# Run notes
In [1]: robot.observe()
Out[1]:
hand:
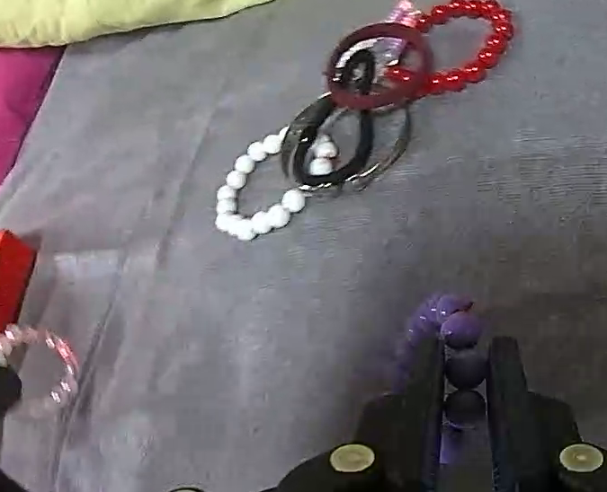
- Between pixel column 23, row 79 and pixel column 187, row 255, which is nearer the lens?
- pixel column 187, row 255
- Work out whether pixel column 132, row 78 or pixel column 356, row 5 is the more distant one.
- pixel column 132, row 78
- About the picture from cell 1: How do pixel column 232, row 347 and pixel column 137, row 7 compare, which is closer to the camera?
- pixel column 232, row 347
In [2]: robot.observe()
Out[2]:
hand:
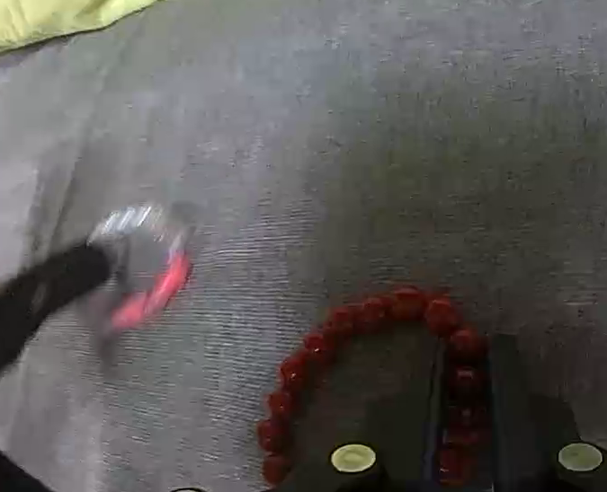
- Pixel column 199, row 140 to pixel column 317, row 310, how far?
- approximately 10.5 centimetres
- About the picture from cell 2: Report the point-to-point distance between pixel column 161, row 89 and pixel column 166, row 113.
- approximately 2.4 centimetres
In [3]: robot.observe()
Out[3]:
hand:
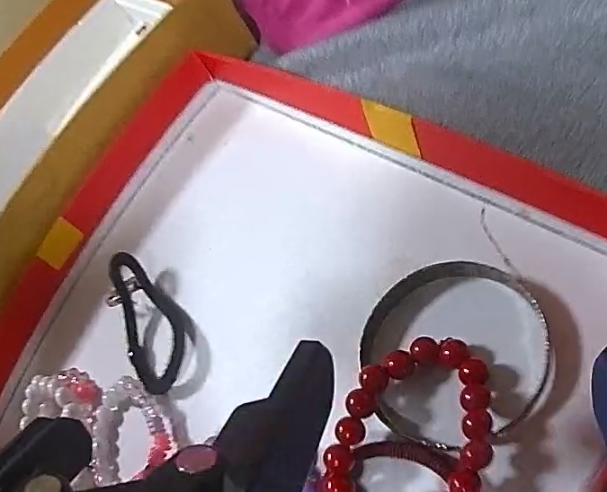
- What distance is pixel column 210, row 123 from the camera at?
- approximately 29.2 centimetres
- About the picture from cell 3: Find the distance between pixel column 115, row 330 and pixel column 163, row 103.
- approximately 12.1 centimetres
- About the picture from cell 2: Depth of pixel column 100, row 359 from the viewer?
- approximately 21.3 centimetres
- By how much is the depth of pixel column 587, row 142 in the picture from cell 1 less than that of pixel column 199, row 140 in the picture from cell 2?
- 5.2 centimetres
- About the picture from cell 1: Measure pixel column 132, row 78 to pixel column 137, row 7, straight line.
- approximately 6.5 centimetres
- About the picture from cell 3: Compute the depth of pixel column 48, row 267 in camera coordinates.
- approximately 28.1 centimetres
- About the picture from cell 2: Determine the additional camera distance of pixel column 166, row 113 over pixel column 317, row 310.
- approximately 9.9 centimetres
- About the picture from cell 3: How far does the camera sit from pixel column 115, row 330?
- approximately 25.7 centimetres
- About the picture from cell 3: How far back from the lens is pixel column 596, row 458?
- approximately 13.7 centimetres
